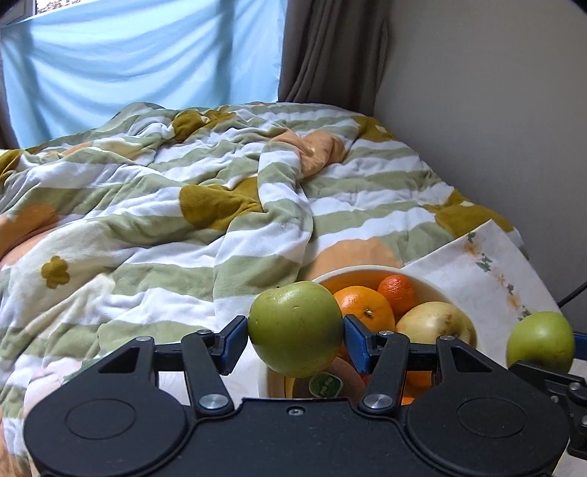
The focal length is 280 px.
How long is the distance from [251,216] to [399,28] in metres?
1.071

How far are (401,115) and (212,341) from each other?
121.8 centimetres

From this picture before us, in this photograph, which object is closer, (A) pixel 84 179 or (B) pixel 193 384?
(B) pixel 193 384

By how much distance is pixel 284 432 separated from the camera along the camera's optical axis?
50 mm

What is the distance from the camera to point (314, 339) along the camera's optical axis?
0.408 feet

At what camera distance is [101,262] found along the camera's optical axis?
43.6cm

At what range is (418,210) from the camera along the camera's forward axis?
59.3 centimetres

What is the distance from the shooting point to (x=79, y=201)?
52.1 cm

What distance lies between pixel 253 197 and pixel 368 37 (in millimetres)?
1004

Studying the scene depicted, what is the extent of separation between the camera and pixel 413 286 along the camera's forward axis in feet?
0.735

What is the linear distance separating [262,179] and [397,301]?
0.446 metres

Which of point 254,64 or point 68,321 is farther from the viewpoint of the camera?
point 254,64

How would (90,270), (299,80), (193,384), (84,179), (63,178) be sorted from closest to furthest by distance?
(193,384) → (90,270) → (63,178) → (84,179) → (299,80)

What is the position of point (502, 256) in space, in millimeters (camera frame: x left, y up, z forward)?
(-305, -21, 323)

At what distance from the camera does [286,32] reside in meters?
0.957

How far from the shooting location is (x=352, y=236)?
1.806 feet

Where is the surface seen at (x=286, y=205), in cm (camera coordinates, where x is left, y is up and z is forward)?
(1.3, 6.2, 51.4)

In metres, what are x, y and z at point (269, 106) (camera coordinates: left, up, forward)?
(0.094, 0.523, 1.013)

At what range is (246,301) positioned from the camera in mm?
390

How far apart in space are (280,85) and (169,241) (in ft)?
3.245

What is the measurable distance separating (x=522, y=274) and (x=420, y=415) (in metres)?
0.393

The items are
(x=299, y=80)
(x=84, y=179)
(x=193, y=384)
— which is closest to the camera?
(x=193, y=384)

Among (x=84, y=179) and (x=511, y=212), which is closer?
(x=84, y=179)
